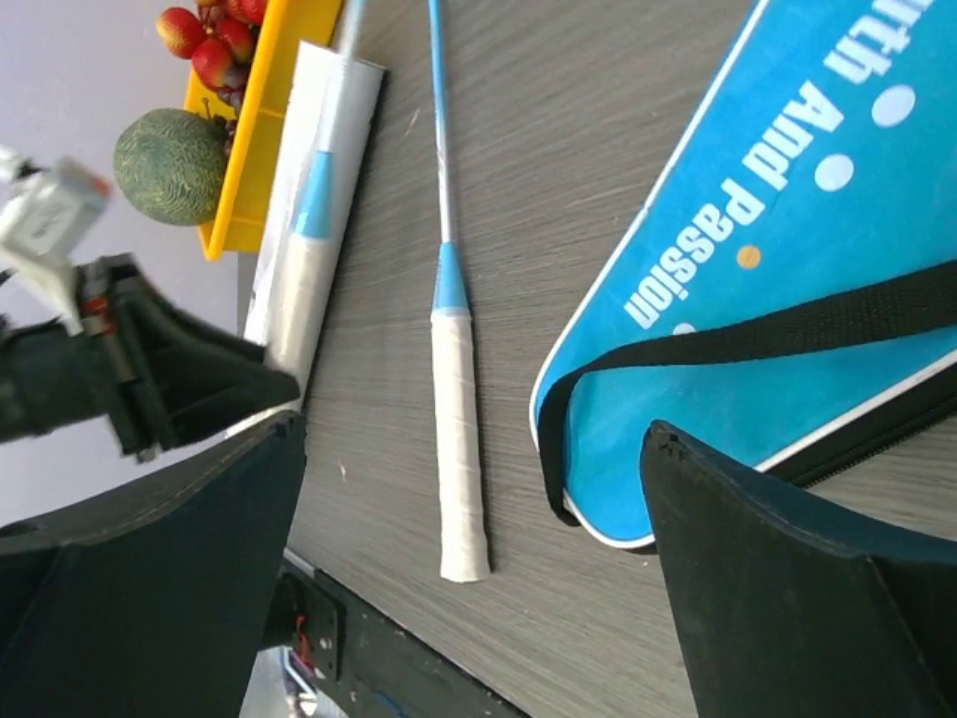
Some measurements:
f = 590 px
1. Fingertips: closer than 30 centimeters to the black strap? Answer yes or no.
yes
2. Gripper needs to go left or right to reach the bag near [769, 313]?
right
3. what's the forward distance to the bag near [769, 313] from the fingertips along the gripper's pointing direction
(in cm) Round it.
about 7 centimeters
